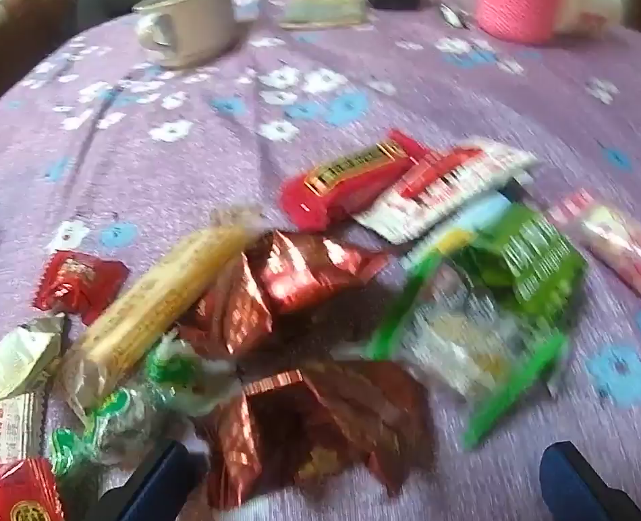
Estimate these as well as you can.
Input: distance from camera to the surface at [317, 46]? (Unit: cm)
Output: 21.9 cm.
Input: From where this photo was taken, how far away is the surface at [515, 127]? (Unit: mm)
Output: 162 mm.
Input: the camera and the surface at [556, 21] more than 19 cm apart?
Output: Yes.
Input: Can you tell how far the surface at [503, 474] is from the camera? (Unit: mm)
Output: 80 mm.
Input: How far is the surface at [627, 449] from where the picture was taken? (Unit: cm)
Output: 7.6 cm.
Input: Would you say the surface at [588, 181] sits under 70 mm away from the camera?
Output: No.
